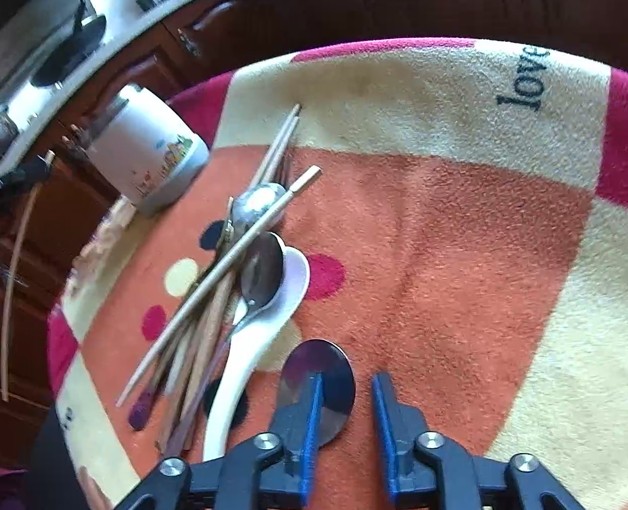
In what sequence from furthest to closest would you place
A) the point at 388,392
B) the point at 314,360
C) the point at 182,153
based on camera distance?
the point at 182,153 → the point at 314,360 → the point at 388,392

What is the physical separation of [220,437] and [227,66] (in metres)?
1.050

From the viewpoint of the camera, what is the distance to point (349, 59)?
199mm

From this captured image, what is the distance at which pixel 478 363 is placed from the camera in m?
0.103

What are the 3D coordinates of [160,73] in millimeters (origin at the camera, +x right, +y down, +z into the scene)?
(-454, -547, 715)

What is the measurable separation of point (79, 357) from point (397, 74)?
38.4 cm

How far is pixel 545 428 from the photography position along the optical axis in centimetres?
7.6

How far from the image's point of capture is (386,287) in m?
0.140

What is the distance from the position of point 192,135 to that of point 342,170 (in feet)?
0.641

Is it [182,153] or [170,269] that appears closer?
[170,269]

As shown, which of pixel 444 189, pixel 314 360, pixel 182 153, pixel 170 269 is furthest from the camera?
pixel 182 153

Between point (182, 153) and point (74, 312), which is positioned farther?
point (74, 312)

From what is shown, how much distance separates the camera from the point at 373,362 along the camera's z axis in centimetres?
12.3

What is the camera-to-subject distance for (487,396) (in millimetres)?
94

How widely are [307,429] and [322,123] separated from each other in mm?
204

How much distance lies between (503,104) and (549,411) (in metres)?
0.150

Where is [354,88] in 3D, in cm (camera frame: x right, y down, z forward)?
(2.6, -12.1, 19.8)

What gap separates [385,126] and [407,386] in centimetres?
15.3

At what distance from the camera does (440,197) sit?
147 millimetres

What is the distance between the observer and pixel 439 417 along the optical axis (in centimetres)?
9.8

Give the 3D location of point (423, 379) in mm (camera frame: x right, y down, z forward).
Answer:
(43, 48, 110)

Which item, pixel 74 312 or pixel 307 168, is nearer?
pixel 307 168

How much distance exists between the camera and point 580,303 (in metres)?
0.094
